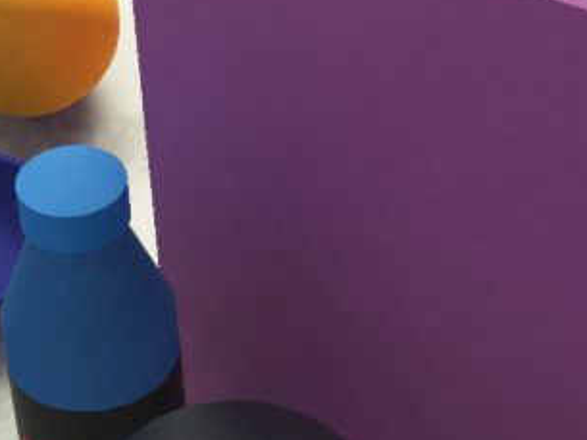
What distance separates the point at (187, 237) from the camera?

The depth is 73.0 centimeters.

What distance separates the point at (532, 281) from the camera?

The depth is 65.8 centimeters.

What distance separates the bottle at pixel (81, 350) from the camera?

The depth is 65.9 centimeters.

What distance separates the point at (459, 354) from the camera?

The depth is 69.3 centimeters.

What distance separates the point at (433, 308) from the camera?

The depth is 68.7 centimeters.

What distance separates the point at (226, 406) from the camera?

The depth is 64.7 centimeters.

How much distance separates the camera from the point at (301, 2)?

Roughly 64.4 centimeters from the viewpoint.

